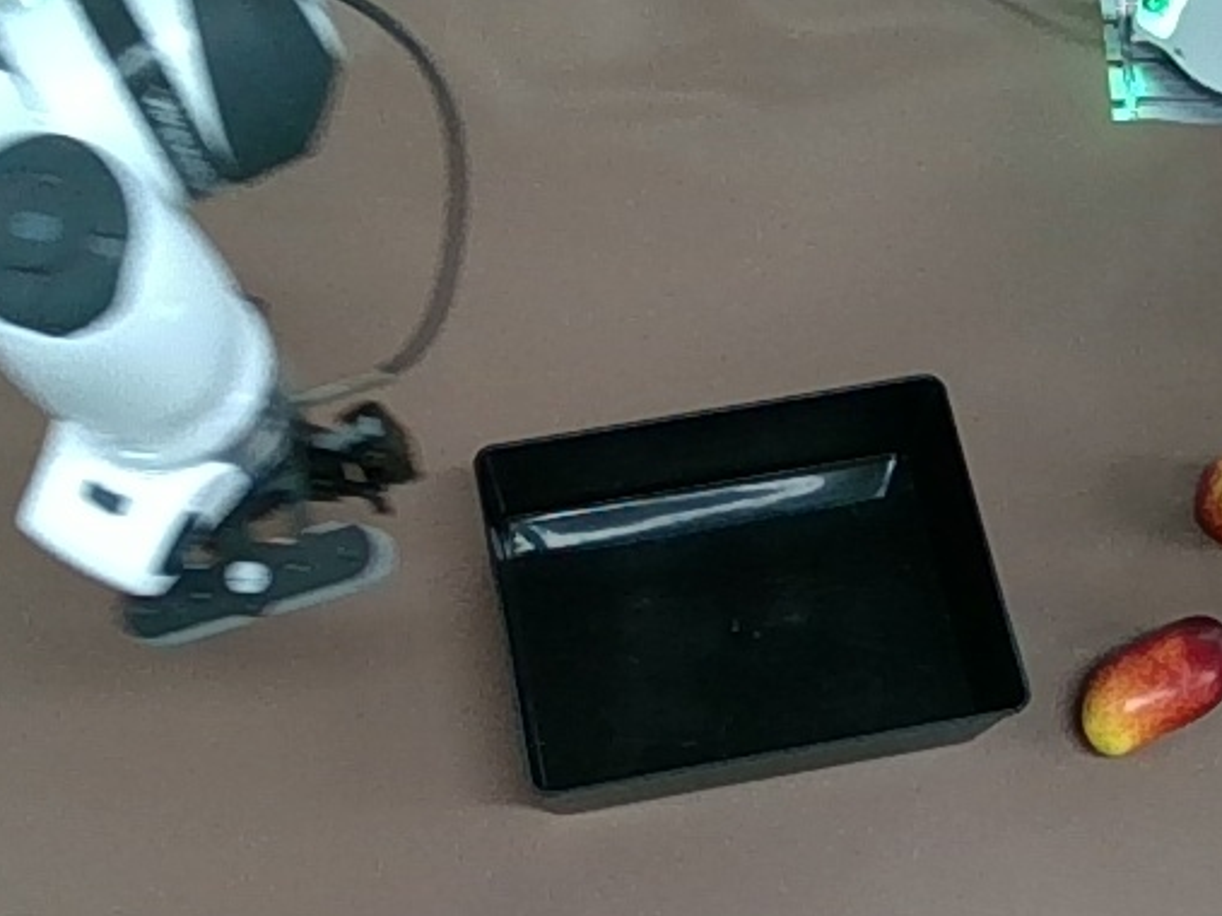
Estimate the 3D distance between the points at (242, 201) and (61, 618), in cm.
36.2
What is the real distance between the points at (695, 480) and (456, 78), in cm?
39.2
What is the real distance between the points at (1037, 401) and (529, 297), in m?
0.390
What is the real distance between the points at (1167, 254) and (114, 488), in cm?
87.5
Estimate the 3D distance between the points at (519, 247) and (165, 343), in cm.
68.3
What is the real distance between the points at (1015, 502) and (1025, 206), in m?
0.255
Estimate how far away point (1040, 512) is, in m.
1.144
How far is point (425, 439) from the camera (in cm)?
116.2
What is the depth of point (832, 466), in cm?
115.0
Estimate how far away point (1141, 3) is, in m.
1.271
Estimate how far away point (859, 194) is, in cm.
122.8
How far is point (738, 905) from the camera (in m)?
1.049
